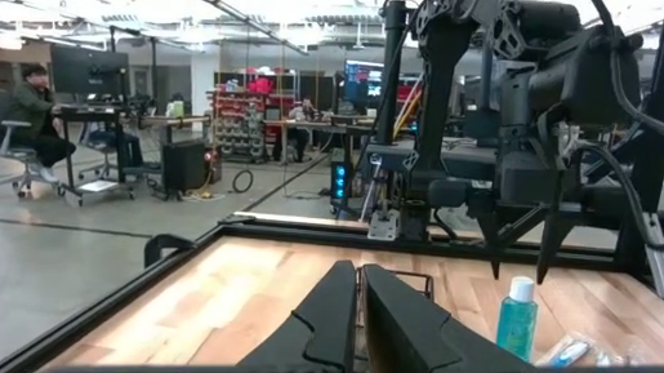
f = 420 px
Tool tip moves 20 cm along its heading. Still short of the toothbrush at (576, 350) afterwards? yep
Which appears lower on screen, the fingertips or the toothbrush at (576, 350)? the toothbrush at (576, 350)
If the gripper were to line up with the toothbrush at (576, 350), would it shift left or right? right
